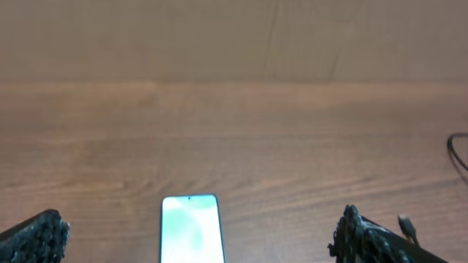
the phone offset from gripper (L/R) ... Left by 1.3 centimeters
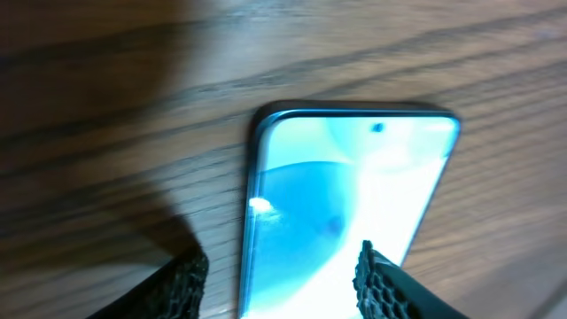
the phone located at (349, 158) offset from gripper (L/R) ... Right by 2.1 centimeters
